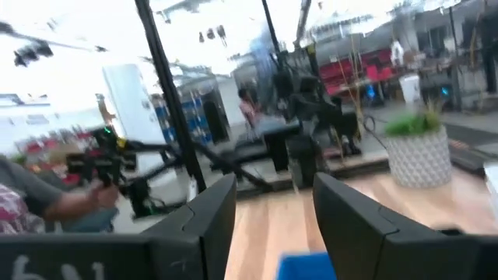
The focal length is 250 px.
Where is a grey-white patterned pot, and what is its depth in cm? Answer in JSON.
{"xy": [419, 152], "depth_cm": 59.2}
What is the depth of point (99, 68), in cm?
317.8
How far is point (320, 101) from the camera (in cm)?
65.0
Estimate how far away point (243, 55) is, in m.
3.289
